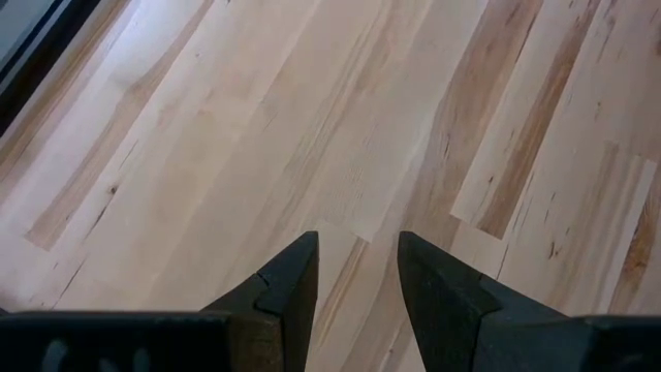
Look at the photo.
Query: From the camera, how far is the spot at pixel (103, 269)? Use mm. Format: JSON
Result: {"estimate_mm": 258}
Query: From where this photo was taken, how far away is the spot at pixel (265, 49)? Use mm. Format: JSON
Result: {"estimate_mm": 291}
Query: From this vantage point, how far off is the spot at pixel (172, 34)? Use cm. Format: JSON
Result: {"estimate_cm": 29.6}
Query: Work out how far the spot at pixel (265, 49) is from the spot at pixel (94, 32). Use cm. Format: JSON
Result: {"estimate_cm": 15.7}
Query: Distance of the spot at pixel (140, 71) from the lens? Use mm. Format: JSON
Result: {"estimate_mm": 289}
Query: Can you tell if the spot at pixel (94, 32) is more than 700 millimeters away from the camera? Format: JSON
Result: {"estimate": false}
